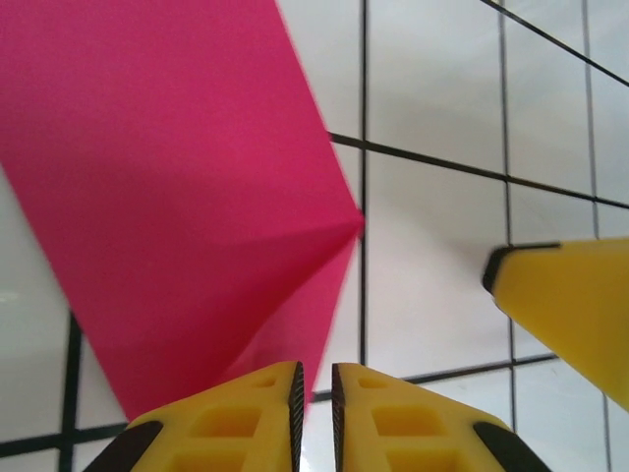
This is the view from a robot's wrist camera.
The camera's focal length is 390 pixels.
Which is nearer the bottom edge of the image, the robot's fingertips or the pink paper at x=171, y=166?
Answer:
the robot's fingertips
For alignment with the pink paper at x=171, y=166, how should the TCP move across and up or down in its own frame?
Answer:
4.7 cm left, 3.8 cm up
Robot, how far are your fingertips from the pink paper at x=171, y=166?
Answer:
7.9 cm
